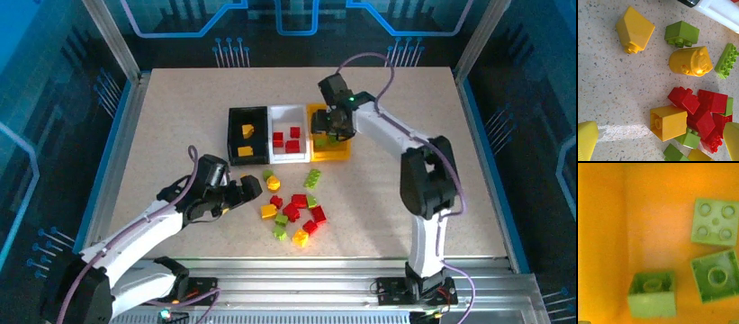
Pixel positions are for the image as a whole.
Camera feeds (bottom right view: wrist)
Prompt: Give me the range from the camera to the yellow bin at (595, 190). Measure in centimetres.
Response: The yellow bin at (595, 190) sits 13.9 cm from the camera.

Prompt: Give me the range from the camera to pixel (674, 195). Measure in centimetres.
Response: Pixel (674, 195) sits 18.8 cm from the camera.

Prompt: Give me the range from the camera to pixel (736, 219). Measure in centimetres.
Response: Pixel (736, 219) sits 16.3 cm from the camera.

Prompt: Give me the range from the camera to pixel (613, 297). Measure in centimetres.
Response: Pixel (613, 297) sits 16.1 cm from the camera.

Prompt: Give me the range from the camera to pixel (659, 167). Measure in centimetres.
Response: Pixel (659, 167) sits 18.9 cm from the camera.

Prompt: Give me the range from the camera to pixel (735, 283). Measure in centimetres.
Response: Pixel (735, 283) sits 16.4 cm from the camera.

